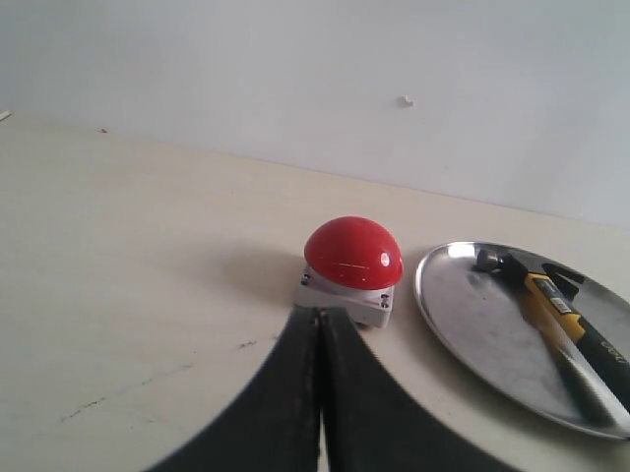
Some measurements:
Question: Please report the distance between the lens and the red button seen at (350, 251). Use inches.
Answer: That's 14.2 in.

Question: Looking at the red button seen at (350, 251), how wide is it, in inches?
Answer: Probably around 3.0 in.

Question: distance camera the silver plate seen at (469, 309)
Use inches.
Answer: Depth: 18.3 in.

